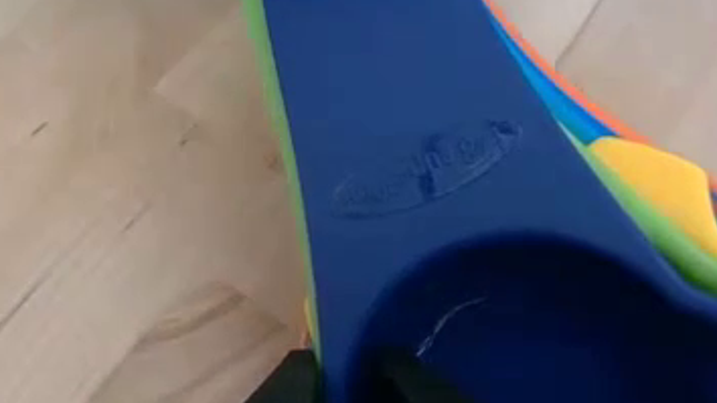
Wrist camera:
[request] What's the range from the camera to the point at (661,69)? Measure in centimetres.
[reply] 22.6
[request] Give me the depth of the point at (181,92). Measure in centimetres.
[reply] 18.7
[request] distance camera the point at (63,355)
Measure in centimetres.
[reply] 14.9
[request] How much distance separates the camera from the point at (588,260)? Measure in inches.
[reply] 3.5
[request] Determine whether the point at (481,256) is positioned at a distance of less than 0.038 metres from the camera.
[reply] no
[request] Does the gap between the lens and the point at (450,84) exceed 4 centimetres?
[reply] yes
